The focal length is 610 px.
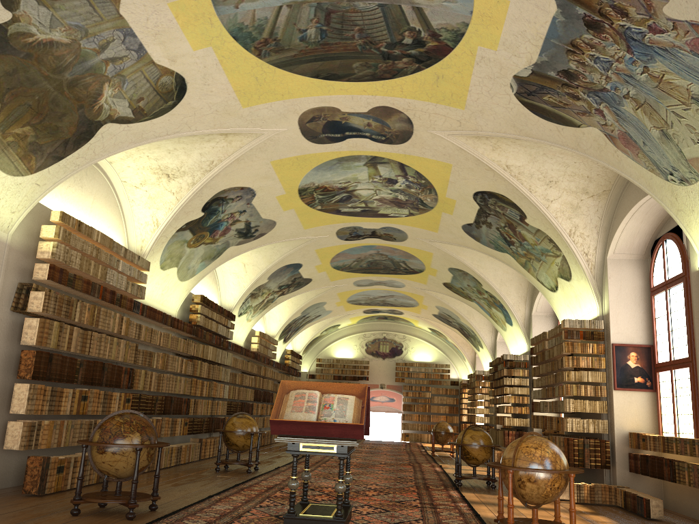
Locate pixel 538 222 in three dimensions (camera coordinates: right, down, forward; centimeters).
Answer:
(443, -120, 1416)

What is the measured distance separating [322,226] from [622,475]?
36.3ft

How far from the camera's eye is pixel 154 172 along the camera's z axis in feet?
44.8

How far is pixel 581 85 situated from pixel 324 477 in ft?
33.3

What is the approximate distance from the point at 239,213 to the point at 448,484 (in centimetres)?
875

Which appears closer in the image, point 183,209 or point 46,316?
point 46,316

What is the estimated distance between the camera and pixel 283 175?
1507 centimetres

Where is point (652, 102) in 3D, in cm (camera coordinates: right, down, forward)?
(417, -236, 832)

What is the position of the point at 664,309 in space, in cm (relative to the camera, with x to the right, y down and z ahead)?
(656, 74, 1260)

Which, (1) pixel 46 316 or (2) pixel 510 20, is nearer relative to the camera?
(2) pixel 510 20

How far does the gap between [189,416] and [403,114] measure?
487 inches

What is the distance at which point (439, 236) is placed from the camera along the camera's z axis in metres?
19.2

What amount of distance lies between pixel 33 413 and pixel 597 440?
1084 centimetres

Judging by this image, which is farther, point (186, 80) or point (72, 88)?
point (186, 80)

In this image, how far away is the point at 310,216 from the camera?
1830 cm

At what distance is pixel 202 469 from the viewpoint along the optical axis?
1516 cm

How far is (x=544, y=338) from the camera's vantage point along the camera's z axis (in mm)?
15299

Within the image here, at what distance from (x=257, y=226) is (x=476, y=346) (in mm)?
17482

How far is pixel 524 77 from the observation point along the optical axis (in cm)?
964

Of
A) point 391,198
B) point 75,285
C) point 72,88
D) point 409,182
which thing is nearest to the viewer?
point 72,88

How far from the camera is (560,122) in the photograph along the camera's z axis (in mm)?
10206

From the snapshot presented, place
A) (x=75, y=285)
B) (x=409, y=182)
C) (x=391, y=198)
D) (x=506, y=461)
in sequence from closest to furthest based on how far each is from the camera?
(x=506, y=461)
(x=75, y=285)
(x=409, y=182)
(x=391, y=198)

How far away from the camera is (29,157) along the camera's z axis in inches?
383
